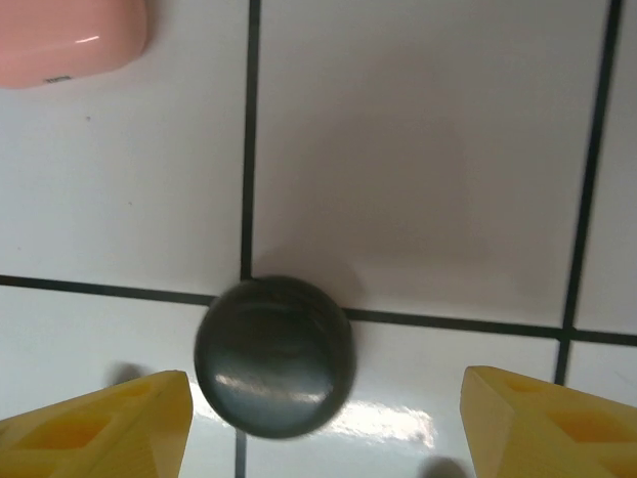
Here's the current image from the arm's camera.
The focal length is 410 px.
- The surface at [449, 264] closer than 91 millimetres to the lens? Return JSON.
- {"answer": false}
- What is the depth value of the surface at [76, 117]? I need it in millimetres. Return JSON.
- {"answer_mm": 131}
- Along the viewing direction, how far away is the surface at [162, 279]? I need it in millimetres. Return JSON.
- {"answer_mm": 135}
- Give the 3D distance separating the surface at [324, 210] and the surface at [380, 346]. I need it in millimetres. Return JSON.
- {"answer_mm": 47}
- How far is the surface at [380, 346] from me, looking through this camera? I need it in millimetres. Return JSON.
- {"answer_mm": 128}
